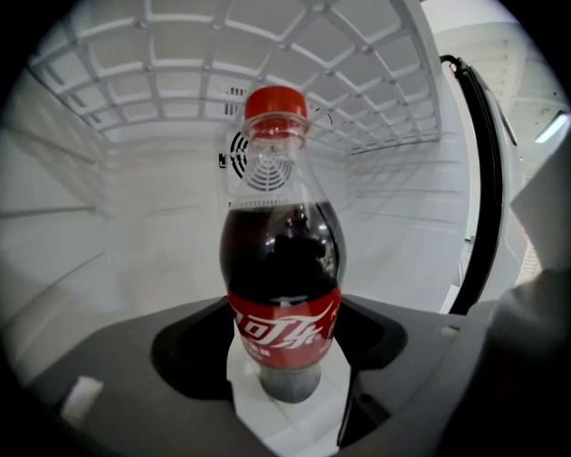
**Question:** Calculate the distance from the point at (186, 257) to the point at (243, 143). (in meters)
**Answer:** 0.141 m

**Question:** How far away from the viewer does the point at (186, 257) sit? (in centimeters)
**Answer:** 12.5 cm

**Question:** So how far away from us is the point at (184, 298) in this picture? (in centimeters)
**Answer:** 12.5 cm

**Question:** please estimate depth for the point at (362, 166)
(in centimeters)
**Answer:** 21.4 cm

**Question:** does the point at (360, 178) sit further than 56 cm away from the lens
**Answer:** no

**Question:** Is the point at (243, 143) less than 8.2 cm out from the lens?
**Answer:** no

